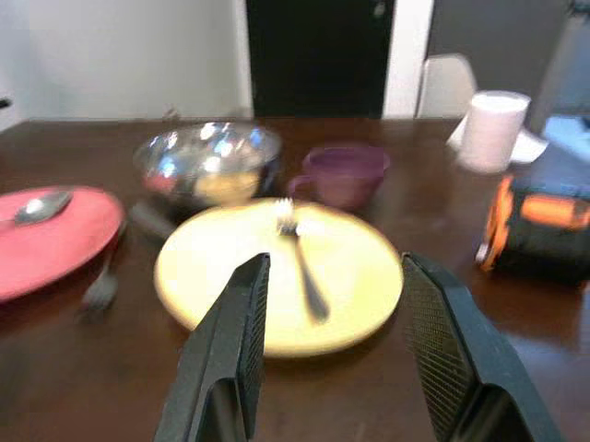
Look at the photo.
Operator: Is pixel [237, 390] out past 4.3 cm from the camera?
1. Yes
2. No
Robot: 1
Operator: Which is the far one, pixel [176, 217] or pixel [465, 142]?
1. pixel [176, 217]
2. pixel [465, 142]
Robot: 2
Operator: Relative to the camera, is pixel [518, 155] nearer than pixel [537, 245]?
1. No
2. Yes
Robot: 1
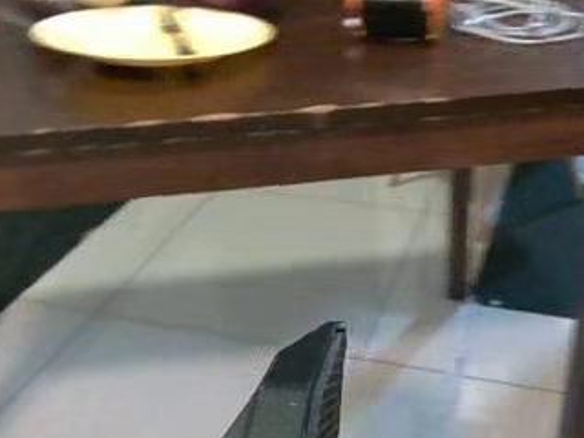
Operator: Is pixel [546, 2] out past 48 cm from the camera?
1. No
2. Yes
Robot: 2
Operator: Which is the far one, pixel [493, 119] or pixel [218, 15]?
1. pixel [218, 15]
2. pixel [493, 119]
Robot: 1
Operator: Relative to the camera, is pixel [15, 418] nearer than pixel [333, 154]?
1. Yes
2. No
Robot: 2
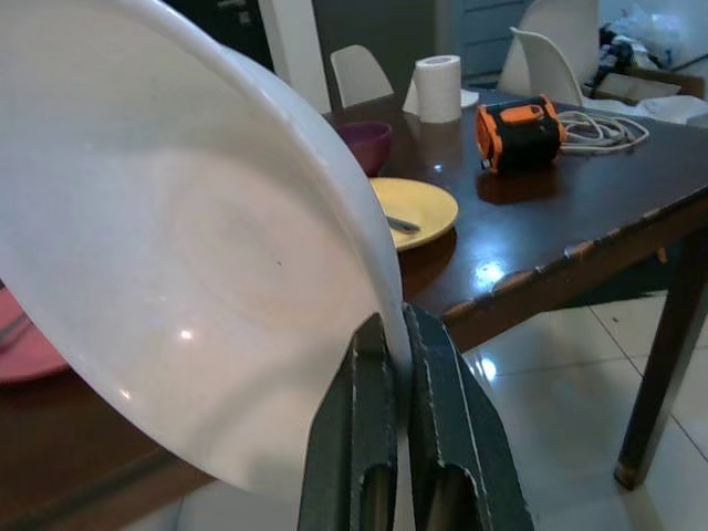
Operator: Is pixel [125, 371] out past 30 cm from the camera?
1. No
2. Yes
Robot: 1
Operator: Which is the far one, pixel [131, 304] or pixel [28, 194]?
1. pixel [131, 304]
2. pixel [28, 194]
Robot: 1
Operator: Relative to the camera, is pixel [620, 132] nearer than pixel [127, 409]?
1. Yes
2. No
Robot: 2
